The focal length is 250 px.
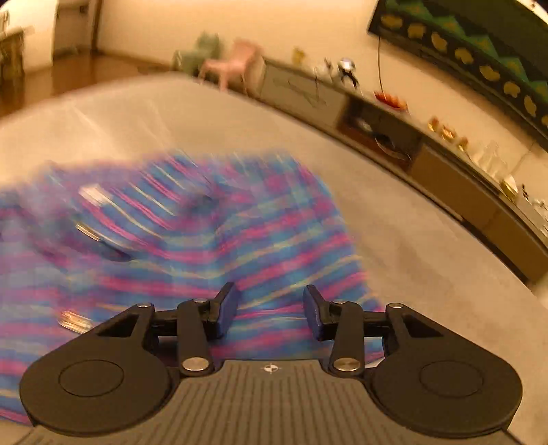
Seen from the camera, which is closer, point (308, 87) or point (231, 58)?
point (308, 87)

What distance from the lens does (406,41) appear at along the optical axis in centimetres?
106.6

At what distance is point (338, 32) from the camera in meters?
1.34

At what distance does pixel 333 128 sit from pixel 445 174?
710 millimetres

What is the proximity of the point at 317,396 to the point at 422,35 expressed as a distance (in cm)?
174.3

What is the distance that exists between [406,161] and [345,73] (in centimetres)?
68.1

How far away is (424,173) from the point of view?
3.949 ft

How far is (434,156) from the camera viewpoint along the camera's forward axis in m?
1.13

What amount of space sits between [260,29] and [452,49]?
1483 mm

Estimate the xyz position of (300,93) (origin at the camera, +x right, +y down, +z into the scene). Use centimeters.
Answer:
(15.6, -85.4, 140.7)

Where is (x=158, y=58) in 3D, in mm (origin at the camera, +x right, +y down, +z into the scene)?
(-1425, -2098, 2331)

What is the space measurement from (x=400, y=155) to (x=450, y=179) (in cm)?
34.7

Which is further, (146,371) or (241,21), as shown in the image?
(241,21)

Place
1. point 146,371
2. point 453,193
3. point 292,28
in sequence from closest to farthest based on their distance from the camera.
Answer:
point 146,371
point 453,193
point 292,28

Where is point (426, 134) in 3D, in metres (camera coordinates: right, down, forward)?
(0.844, -0.542, 1.174)

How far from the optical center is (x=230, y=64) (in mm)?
1892

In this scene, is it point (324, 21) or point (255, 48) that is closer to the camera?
point (324, 21)

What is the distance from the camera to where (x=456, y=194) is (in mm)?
1141

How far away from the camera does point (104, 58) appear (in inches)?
109.66

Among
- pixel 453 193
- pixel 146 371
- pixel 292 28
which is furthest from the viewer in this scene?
pixel 292 28

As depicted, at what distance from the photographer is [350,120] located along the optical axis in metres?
1.42

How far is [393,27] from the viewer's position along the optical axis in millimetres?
1052

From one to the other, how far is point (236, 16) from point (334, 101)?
4.514 ft
